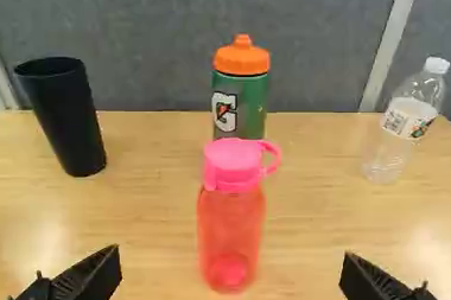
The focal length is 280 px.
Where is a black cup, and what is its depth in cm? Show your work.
Position in the image: (55, 81)
Opposite edges: (41, 126), (92, 101)
Size in pixels = √((92 - 41)² + (126 - 101)²) = 57 px
Physical size ≈ 8.0 cm
Distance from the camera = focal length × physical size / size in pixels = 280 × 8.0 / 57 = 39.3 cm
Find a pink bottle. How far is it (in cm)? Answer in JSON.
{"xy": [232, 198], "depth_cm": 23.1}
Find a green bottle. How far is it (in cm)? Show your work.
Position in the image: (241, 63)
Opposite edges: (213, 86), (268, 88)
Size in pixels = √((268 - 213)² + (88 - 86)²) = 55 px
Physical size ≈ 6.7 cm
Distance from the camera = focal length × physical size / size in pixels = 280 × 6.7 / 55 = 34.1 cm
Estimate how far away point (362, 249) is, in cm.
37.3
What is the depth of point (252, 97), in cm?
34.3
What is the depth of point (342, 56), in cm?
63.1
